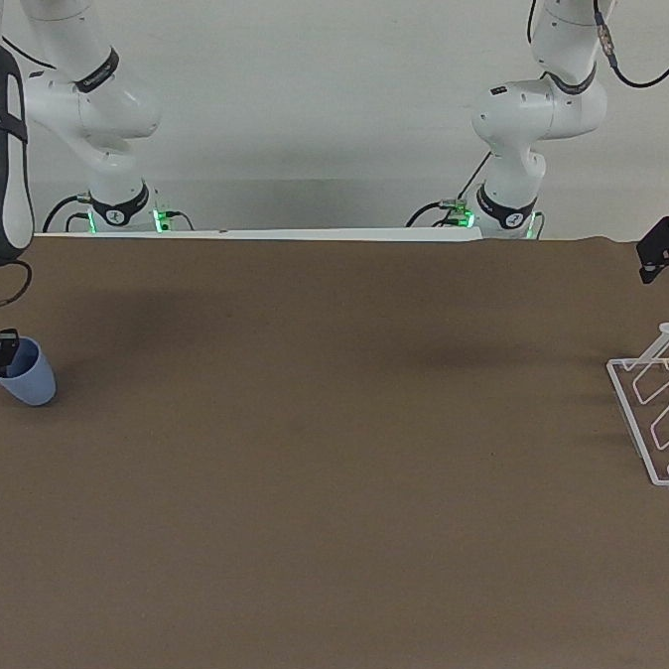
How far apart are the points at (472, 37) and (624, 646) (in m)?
1.41
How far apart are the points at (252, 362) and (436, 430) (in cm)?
33.2
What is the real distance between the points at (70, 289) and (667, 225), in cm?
96.9
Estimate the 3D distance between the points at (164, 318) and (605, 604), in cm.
83.4
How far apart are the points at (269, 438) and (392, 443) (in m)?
0.20
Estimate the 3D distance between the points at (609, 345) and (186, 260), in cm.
80.5
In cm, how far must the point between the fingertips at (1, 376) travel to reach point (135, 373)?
20.5
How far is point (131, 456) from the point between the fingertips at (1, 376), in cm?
23.8
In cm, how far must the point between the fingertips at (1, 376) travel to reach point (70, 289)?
25.6
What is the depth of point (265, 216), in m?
2.01
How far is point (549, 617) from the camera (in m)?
0.82
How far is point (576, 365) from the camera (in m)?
1.06
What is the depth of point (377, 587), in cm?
84.6
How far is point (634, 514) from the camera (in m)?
0.91
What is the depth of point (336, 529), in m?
0.90
